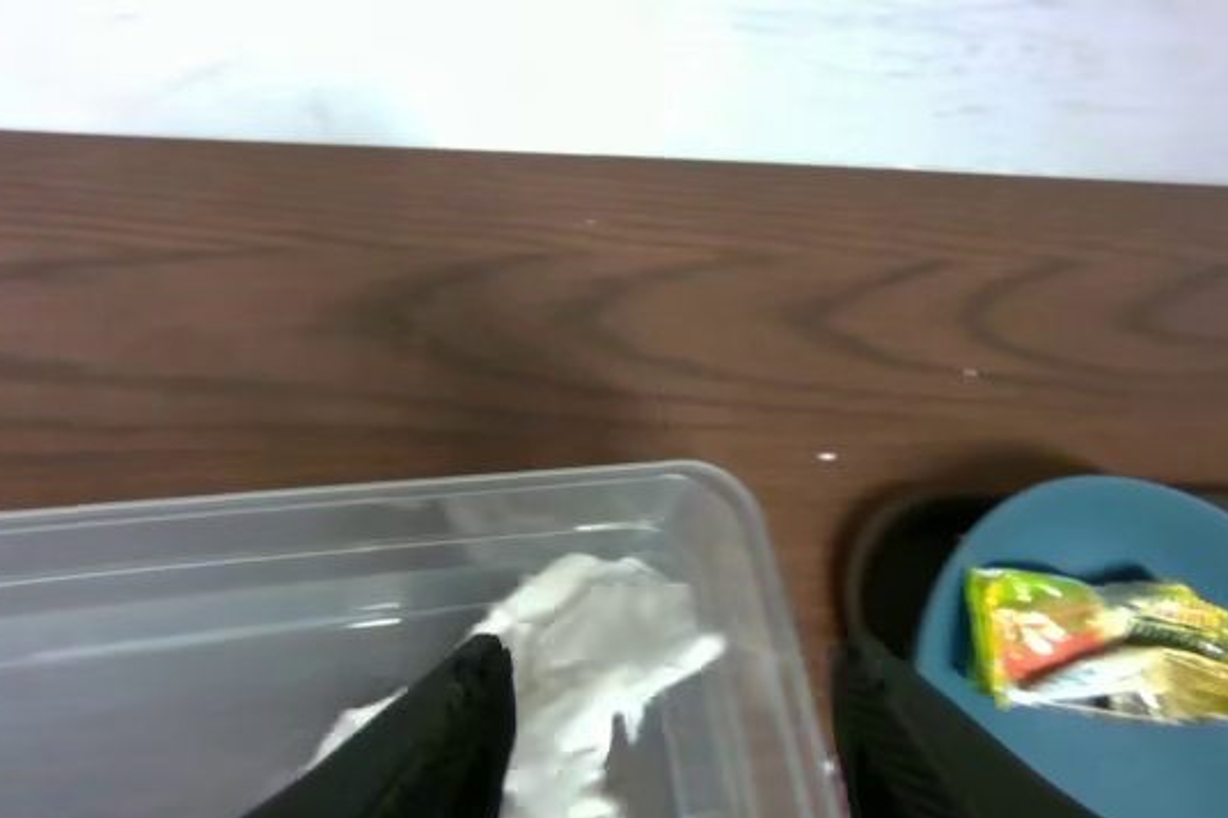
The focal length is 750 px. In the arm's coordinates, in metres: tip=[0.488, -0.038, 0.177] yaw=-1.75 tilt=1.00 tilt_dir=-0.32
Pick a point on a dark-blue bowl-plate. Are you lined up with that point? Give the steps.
Dark-blue bowl-plate: pixel (1160, 775)
Spot straight below the gripper: (566, 764)
Error right in the image: about 0.235 m
Error up in the image: about 0.004 m
Image right, in the arm's axes = (cos(yaw), sin(yaw)) = (cos(-1.75), sin(-1.75)) = (-0.178, -0.984)
Image up, in the arm's axes = (-sin(yaw), cos(yaw)) = (0.984, -0.178)
Move = error right * image right + error up * image up = 0.235 * (-0.178, -0.984) + 0.004 * (0.984, -0.178) = (-0.038, -0.232) m
Target = tip + move = (0.488, -0.038) + (-0.038, -0.232) = (0.450, -0.270) m
Distance to move = sqrt((-0.038)^2 + (-0.232)^2) = 0.235 m
Lined up (within 0.02 m)? 0.235 >= 0.02, so no
